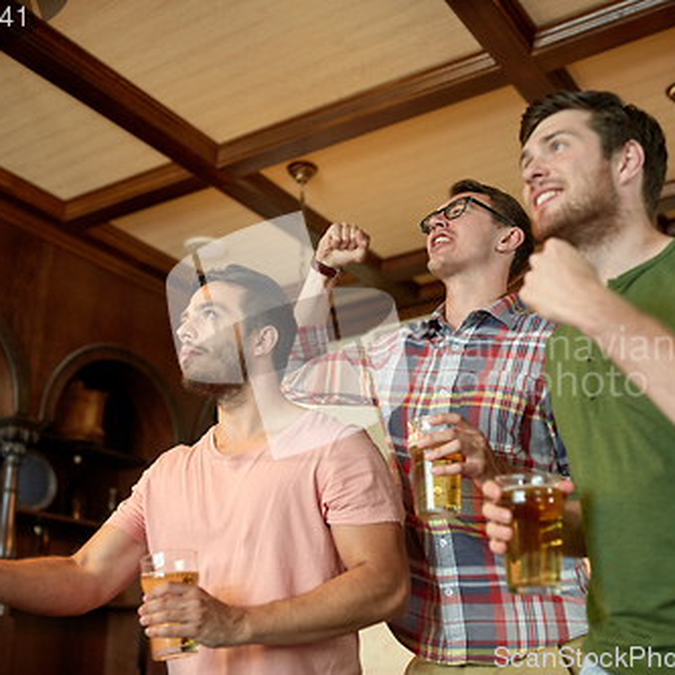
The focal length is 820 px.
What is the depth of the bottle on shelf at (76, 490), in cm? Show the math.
Edge pixels: (76, 453), (76, 520)
Physical size ≈ 35.5 cm
Size in pixels = 520 - 453 = 67 px
Depth = focal length * physical size / size in pixels = 820 * 35.5 / 67 = 434.5 cm
